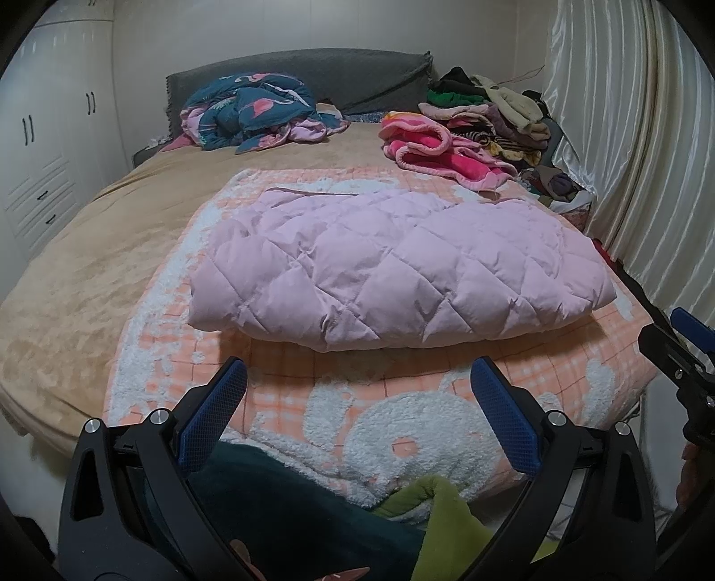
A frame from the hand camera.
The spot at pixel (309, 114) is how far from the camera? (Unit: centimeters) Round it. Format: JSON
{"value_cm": 113}
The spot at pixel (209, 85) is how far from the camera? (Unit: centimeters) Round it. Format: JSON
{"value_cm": 124}
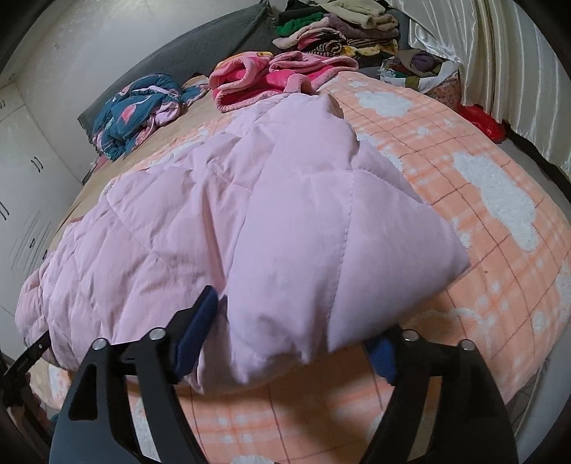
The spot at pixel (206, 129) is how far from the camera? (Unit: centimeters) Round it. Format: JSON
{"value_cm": 57}
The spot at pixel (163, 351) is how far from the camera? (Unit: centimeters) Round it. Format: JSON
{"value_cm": 6}
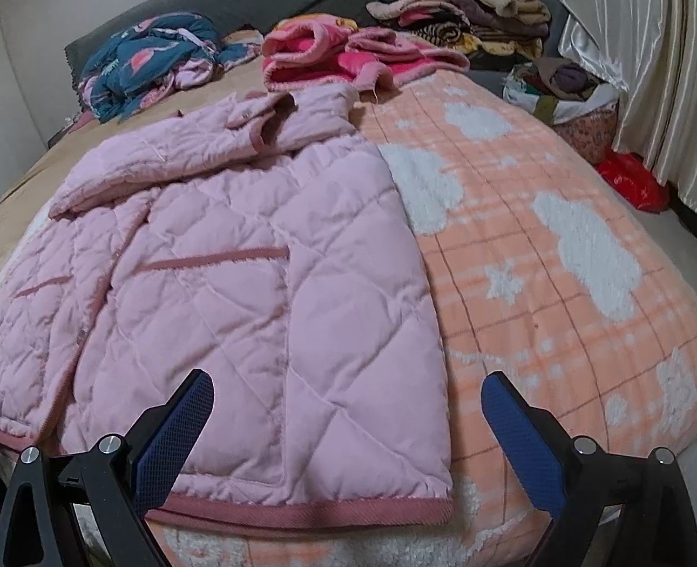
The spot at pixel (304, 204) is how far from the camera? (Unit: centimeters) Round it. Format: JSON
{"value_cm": 27}
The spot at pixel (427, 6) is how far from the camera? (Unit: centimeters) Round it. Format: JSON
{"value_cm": 114}
